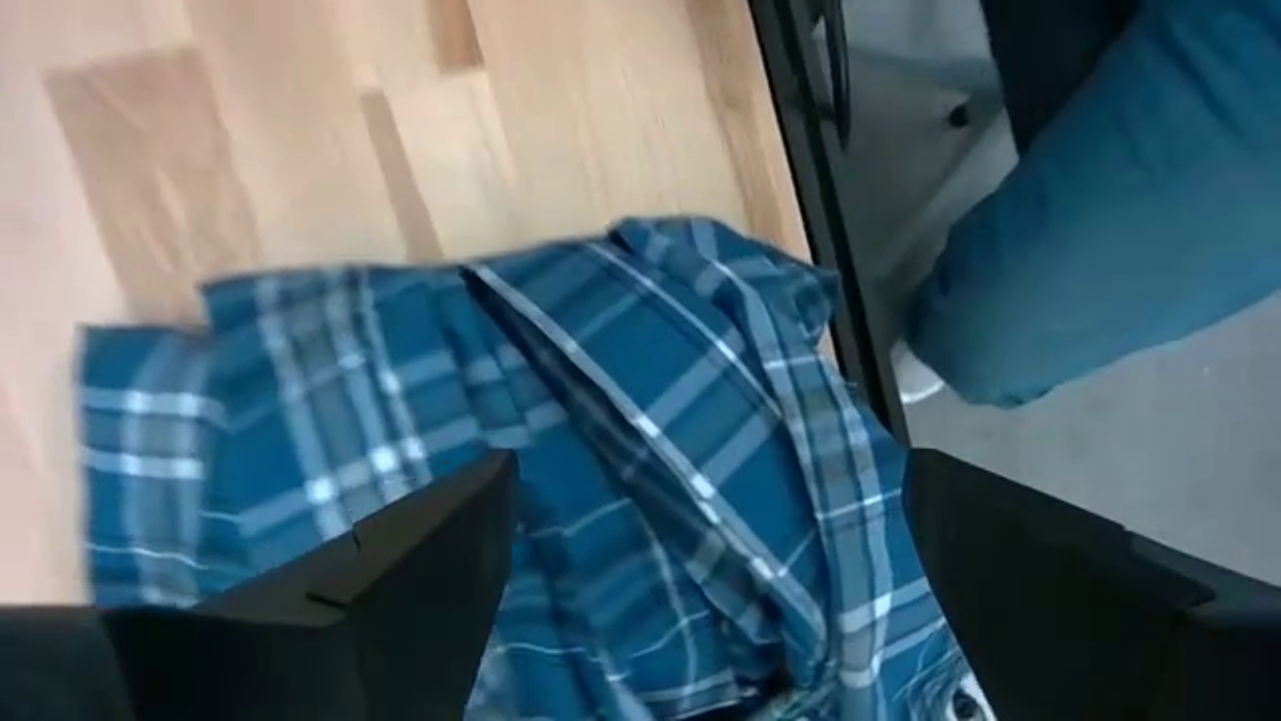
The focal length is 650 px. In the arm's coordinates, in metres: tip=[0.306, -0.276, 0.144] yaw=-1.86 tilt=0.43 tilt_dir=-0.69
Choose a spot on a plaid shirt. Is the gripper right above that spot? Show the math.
Plaid shirt: at (611, 353)
Where the gripper would land: (664, 459)
Offset right in the image: about -0.011 m
Offset up in the image: about 0.024 m
Image right, in the arm's axes = (cos(yaw), sin(yaw)) = (cos(-1.86), sin(-1.86)) = (-0.285, -0.958)
Image up, in the arm's axes = (-sin(yaw), cos(yaw)) = (0.958, -0.285)
Move = offset right * image right + offset up * image up = -0.011 * (-0.285, -0.958) + 0.024 * (0.958, -0.285) = (0.026, 0.004) m
Target = tip + move = (0.306, -0.276) + (0.026, 0.004) = (0.332, -0.272) m
Length of the move = sqrt(0.026^2 + 0.004^2) = 0.026 m
Lined up (within 0.02 m)? 0.026 >= 0.02, so no
